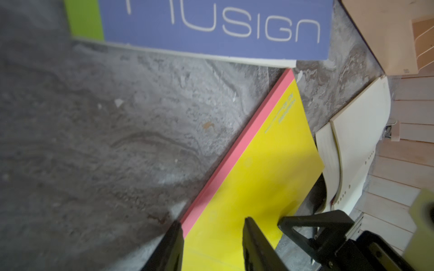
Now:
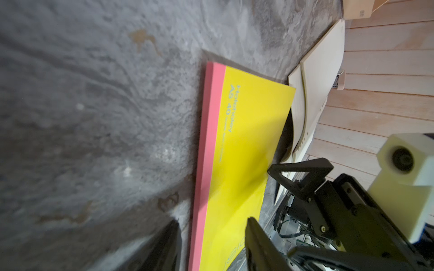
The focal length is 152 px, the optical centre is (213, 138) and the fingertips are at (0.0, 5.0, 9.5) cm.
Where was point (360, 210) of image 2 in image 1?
out of view
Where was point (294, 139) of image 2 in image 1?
[328, 190]
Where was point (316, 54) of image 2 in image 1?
[349, 112]
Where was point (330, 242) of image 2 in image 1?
out of view
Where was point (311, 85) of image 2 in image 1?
[345, 139]
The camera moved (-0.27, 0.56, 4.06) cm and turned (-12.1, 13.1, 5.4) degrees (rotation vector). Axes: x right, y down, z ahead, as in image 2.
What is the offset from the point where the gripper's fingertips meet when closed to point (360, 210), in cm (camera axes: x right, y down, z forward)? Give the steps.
Same point in image 1: out of view, so can't triangulate
Depth by eye ≈ 15.3 cm
Right of the camera ≈ 14.9 cm
Down from the camera ≈ 6.8 cm
Offset = (right, down, depth) - fingertips = (14.9, 6.8, 15.3) - (0.0, 5.0, 9.5) = (14.9, 1.8, 5.8) cm
Between the fingers? no
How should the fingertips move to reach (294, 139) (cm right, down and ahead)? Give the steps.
Same point in image 1: (328, 190)
Lens distortion: small
Corrected for the turn = (328, 190) rotated by (12.1, -13.1, -5.4) degrees = (280, 144)
Disparity in x = 280 - 294 = -14 px
Pixels from centre = 280 - 213 = 67 px
Depth = (focal length * move right - pixels from centre * move ahead) / disparity = (152 * (-0.27) - 67 * 4.06) / (-14) = (-41.04 - 272.02) / (-14) = -313.06 / (-14) = 22.4 cm
Right of the camera = (x - centre x) * depth / focal length = (294 - 213) * 22.4 / 152 = 11.9 cm
Down from the camera = (y - centre y) * depth / focal length = (139 - 138) * 22.4 / 152 = 0.1 cm
Offset = (right, down, depth) - fingertips = (11.9, 0.1, 22.4) - (0.0, 5.0, 9.5) = (11.9, -4.9, 12.9) cm
Between the fingers? no
